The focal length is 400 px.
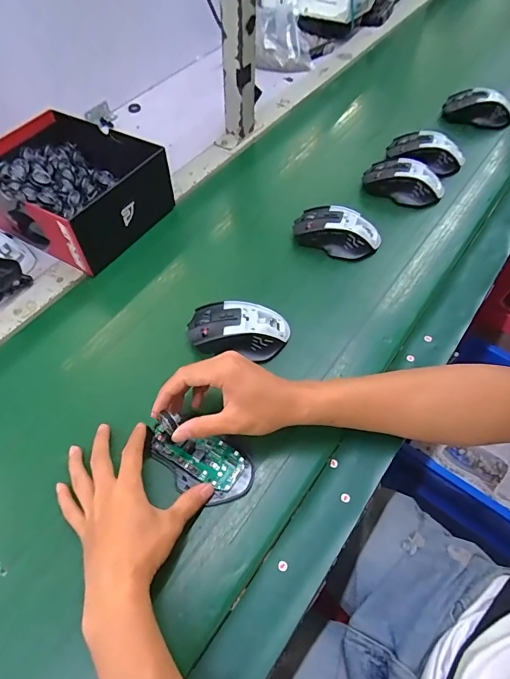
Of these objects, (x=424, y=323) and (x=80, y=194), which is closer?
(x=424, y=323)

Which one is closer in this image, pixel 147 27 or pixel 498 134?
pixel 498 134

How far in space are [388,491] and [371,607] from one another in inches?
5.97

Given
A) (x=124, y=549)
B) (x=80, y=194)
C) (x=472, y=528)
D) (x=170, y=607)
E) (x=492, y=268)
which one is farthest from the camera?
(x=472, y=528)

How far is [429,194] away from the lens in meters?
0.638

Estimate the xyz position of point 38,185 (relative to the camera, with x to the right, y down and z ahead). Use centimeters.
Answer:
(-33.0, -22.9, 61.6)

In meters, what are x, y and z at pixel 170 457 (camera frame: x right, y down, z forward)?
(-0.084, 0.118, 0.383)

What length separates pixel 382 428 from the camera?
0.395 metres

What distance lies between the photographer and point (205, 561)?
1.107 feet

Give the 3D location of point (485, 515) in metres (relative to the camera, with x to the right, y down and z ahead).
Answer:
(0.503, 0.392, 0.888)

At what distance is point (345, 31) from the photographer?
3.187 ft

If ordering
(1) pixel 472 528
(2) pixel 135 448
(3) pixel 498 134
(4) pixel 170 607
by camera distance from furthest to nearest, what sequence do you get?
(1) pixel 472 528 → (3) pixel 498 134 → (2) pixel 135 448 → (4) pixel 170 607

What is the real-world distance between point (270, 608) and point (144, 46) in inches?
42.76

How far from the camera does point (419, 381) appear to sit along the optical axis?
1.294ft

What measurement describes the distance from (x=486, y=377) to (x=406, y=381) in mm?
72

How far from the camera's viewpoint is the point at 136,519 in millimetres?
305

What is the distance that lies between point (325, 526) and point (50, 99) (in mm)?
1175

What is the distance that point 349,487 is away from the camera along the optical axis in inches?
15.07

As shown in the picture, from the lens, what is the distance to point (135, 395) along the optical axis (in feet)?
2.094

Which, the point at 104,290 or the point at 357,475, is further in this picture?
the point at 104,290

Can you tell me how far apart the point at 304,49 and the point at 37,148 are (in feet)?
1.979

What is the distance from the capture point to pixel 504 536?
86.8 centimetres

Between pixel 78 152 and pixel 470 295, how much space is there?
2.015 feet
